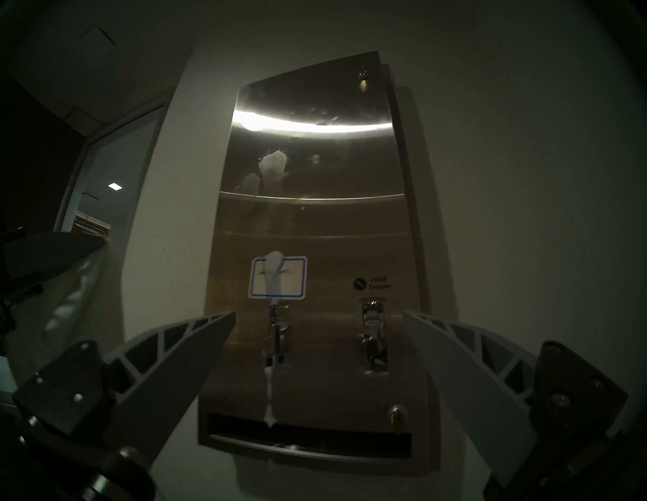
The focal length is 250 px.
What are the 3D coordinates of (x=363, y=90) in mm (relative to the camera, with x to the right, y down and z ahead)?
(77, -275, 402)

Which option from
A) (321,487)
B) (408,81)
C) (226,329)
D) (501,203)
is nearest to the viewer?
(226,329)

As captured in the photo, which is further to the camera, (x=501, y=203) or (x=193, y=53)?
(x=193, y=53)

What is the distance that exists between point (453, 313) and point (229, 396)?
1.050 ft

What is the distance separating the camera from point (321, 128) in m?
0.399

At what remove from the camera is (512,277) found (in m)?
0.307

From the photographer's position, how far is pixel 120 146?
79.42 inches

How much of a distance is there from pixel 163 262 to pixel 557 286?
0.676 metres

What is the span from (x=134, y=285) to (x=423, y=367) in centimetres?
56.4

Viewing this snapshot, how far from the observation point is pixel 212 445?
11.51 inches

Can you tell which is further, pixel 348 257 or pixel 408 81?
pixel 408 81

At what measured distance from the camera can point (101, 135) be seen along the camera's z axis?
142.1 centimetres

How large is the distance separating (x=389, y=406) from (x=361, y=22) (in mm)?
838

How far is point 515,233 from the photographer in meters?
0.323

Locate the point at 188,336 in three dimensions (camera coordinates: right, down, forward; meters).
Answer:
(-0.042, 0.029, 0.076)

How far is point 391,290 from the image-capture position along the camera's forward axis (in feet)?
0.963

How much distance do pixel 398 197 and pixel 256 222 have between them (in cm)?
21.1

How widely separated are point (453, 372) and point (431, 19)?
797mm

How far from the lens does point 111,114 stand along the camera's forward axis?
133.6 centimetres

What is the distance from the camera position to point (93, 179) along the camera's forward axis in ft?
7.957

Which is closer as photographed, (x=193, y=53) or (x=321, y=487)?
(x=321, y=487)

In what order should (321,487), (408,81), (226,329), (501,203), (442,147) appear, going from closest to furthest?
(226,329) → (321,487) → (501,203) → (442,147) → (408,81)

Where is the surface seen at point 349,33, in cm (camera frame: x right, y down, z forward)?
(7.9, -55.0, 55.4)
